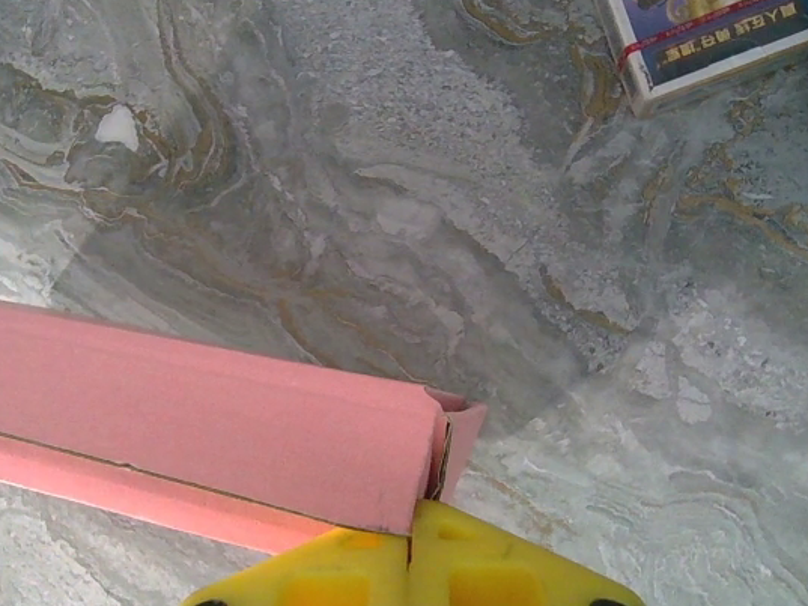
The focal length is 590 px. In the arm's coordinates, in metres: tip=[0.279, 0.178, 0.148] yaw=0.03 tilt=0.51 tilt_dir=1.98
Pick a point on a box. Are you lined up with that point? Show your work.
Box: pixel (695, 21)
Going straight down, the gripper lands at: (479, 417)
Offset right in the picture ≈ 0.076 m
Offset up in the picture ≈ 0.132 m
Picture right, in the arm's axes = (cos(yaw), sin(yaw)) = (cos(0.03), sin(0.03)) = (1.000, 0.030)
Picture up, in the arm's axes = (-sin(yaw), cos(yaw)) = (-0.030, 1.000)
Move = offset right × picture right + offset up × picture up = 0.076 × (1.000, 0.030) + 0.132 × (-0.030, 1.000) = (0.072, 0.134) m
New position = tip + move = (0.279, 0.178) + (0.072, 0.134) = (0.351, 0.312) m
Distance to move = √(0.072² + 0.134²) = 0.152 m
Lined up (within 0.02 m)? 0.152 ≥ 0.02, so no
